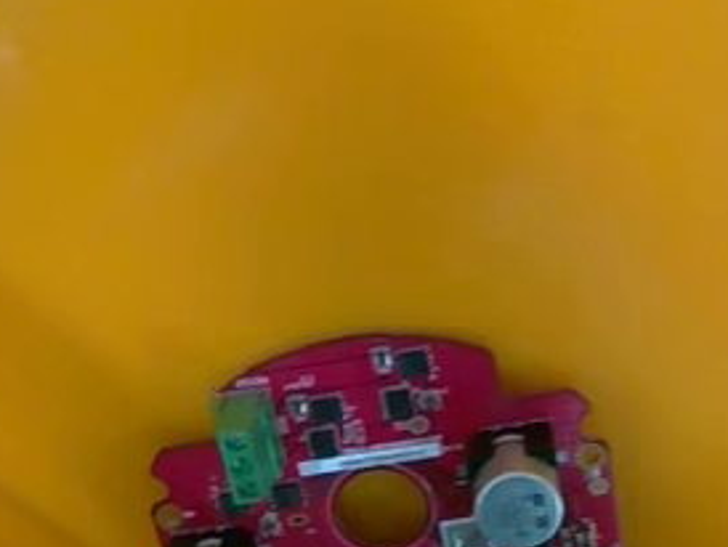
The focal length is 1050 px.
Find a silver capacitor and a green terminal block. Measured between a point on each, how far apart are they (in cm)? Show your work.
Silver capacitor: pixel (514, 497), depth ≈ 18.6 cm
Green terminal block: pixel (248, 439), depth ≈ 18.7 cm
Offset across the image ≈ 4.8 cm
Depth offset = 18.7 − 18.6 = 0.1 cm
Distance = √(offset across the image² + depth offset²) = √(4.8² + 0.1²) = 4.8 cm
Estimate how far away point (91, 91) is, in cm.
17.3
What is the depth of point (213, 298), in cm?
19.1
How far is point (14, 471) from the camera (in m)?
0.209
